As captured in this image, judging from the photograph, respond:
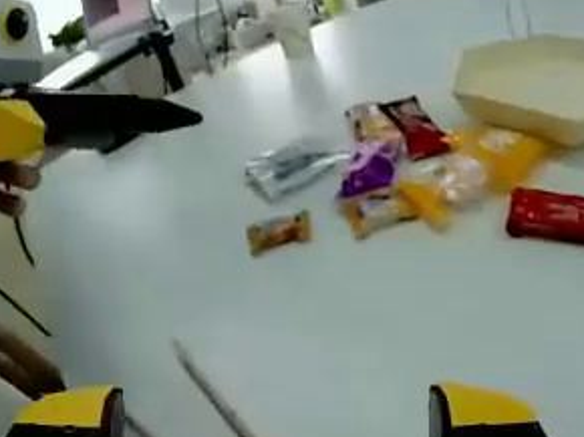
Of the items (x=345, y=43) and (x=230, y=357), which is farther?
(x=345, y=43)

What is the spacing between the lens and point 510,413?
83mm

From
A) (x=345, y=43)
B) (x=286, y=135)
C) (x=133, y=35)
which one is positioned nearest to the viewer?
(x=286, y=135)

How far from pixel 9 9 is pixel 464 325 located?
32.7 cm

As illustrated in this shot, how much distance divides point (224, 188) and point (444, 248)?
20.2 cm

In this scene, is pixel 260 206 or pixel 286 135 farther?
pixel 286 135

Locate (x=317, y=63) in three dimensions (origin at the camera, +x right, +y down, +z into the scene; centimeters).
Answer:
(3.8, -22.9, 60.2)

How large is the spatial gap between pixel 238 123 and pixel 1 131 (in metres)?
0.355

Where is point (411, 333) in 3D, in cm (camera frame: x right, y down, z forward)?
(5.8, 5.6, 19.6)

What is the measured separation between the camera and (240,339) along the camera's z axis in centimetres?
22.4

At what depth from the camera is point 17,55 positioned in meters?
0.227

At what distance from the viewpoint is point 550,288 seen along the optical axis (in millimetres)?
186

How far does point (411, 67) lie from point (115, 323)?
43.0 cm

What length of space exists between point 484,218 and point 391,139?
0.354ft

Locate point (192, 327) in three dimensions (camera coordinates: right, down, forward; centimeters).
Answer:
(-5.8, 6.5, 24.0)

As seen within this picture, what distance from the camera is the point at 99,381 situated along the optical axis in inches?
8.68

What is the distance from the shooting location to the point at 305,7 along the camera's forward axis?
0.649 metres

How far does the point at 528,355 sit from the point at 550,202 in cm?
9.8

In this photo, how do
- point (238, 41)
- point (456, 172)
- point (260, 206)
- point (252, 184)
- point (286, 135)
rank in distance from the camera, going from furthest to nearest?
point (238, 41) > point (286, 135) > point (252, 184) > point (260, 206) > point (456, 172)

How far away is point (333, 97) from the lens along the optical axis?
1.544ft

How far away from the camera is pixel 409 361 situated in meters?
0.184

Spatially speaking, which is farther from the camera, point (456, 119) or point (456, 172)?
point (456, 119)

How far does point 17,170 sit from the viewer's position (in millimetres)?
253
